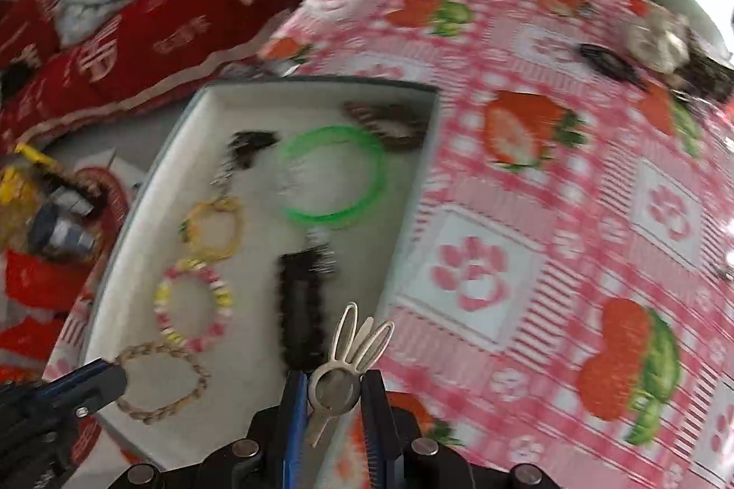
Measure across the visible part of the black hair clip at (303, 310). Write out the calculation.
True size ≈ 2.7 cm
Opposite edges: (279, 311), (323, 310)
Apparent size = √((323 − 279)² + (311 − 310)²) = 44 px
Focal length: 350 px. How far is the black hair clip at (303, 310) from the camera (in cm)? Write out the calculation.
Depth = focal length × true size ÷ apparent size = 350 × 2.7 ÷ 44 = 21.5 cm
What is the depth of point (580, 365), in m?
0.16
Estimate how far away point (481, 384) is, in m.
0.18
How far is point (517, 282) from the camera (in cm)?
18.4
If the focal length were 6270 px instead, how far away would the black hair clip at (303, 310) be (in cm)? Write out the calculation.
Depth = focal length × true size ÷ apparent size = 6270 × 2.7 ÷ 44 = 384.8 cm
